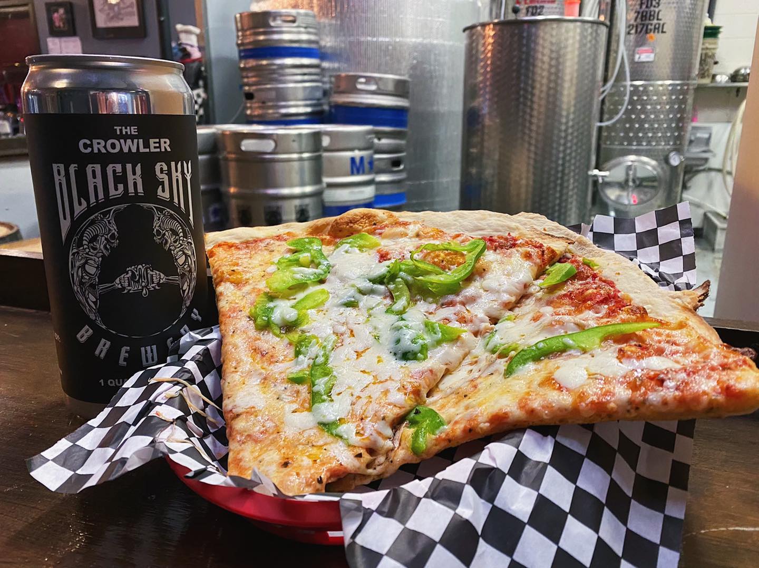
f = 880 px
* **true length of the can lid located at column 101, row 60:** 84 mm
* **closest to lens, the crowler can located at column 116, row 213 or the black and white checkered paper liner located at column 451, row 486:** The black and white checkered paper liner
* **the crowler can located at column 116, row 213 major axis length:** 196 mm
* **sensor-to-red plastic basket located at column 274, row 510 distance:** 401 mm
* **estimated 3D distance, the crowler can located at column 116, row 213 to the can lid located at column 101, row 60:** 83 mm
